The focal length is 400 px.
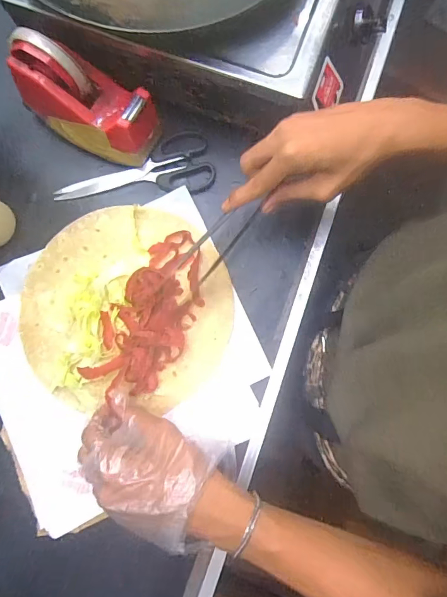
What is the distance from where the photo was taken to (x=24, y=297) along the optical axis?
1.587 ft

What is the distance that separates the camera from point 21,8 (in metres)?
0.41

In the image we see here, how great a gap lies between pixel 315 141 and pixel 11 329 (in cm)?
40.4

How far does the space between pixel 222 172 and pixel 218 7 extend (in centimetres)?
18.8

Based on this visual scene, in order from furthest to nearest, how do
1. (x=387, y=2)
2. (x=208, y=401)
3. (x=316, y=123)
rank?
(x=387, y=2)
(x=208, y=401)
(x=316, y=123)

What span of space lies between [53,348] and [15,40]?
33.3 centimetres

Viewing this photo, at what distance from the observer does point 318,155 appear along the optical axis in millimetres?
339

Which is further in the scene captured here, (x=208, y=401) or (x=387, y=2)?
(x=387, y=2)

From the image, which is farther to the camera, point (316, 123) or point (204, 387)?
point (204, 387)

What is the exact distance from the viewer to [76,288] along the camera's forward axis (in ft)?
1.56

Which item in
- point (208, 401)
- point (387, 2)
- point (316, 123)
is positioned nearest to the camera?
point (316, 123)

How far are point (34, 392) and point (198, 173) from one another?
32.9cm

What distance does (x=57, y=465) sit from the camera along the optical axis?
1.561ft

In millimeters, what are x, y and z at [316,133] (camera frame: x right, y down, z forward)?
(83, -146, 339)

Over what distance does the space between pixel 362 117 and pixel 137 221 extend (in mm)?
280

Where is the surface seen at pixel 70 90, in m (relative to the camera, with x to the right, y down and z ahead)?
(-0.169, -0.230, 0.426)

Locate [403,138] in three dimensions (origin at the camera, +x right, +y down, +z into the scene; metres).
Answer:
(0.160, -0.142, 0.338)

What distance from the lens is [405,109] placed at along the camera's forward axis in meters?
0.34

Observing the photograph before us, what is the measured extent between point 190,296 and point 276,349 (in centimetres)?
12.1

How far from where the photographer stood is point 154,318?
0.47 meters

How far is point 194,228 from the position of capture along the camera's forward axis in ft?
1.61

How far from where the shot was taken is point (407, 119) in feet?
1.10
